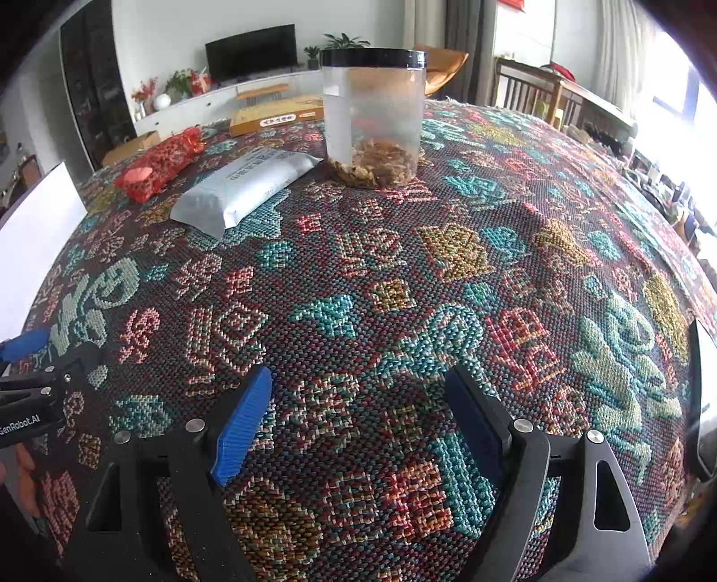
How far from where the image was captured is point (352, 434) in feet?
0.34

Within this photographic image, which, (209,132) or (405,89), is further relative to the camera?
(209,132)

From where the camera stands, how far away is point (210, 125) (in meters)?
0.41

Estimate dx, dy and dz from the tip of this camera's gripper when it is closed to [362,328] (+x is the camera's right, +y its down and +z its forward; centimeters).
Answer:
(0.2, -2.1, 0.6)

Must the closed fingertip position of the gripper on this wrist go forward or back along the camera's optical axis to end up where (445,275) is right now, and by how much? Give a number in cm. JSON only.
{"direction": "forward", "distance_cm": 2.6}

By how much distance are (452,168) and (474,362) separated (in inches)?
8.26

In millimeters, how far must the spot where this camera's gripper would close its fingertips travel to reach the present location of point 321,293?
47

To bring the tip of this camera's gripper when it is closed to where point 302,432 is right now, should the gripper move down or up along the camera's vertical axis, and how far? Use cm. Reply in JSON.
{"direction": "down", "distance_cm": 2.0}

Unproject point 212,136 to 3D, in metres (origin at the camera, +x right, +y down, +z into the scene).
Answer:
(-0.235, -0.264, 0.355)

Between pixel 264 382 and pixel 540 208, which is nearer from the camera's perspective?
pixel 264 382

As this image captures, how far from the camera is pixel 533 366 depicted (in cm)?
11.6

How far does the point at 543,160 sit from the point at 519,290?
296 millimetres

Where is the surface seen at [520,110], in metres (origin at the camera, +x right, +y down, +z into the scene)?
(1.331, -1.502, 1.553)

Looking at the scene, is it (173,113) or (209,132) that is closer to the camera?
(209,132)

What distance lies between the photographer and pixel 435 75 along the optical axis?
147.3 cm

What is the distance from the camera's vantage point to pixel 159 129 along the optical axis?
1.90 meters

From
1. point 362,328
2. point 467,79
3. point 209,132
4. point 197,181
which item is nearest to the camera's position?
point 362,328

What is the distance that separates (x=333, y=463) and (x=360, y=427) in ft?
0.06

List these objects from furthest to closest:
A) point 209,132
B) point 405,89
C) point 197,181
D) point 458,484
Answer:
point 209,132, point 197,181, point 405,89, point 458,484

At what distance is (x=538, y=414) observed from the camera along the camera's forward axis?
0.331ft

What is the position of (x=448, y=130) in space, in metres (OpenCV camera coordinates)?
(0.132, -0.232, 0.322)

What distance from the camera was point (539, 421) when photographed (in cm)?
9.9

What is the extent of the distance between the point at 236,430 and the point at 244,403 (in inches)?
0.43

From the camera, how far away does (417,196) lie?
0.21 m

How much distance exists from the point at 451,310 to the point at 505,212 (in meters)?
0.12

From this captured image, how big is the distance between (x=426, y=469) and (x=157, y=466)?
0.10m

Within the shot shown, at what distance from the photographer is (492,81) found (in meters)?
1.59
